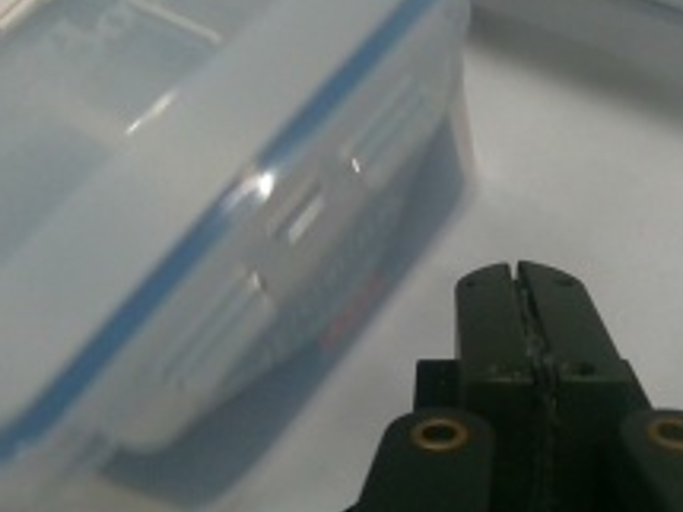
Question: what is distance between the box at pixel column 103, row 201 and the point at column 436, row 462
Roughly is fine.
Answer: approx. 3 inches

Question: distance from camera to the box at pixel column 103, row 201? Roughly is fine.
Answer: approx. 5 inches

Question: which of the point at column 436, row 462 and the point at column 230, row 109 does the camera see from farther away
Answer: the point at column 230, row 109

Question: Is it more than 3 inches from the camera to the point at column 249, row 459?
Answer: yes

